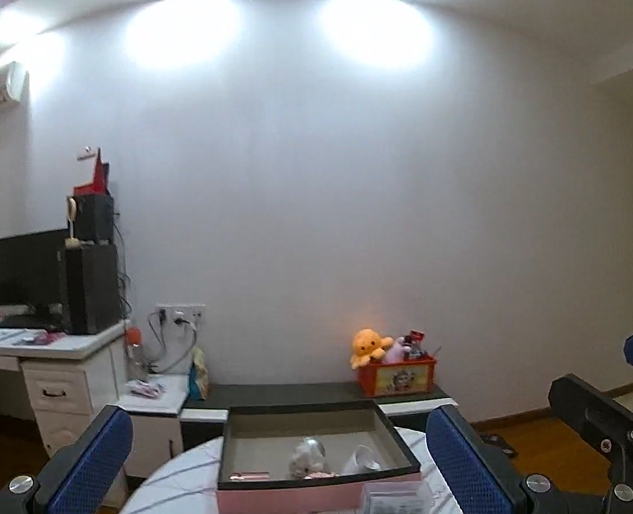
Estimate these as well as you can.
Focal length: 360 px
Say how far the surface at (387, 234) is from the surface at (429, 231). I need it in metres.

0.22 m.

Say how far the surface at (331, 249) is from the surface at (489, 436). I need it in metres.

1.37 m.

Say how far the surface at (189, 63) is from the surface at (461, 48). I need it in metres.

1.51 m.

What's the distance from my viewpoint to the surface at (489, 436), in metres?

1.64 m.

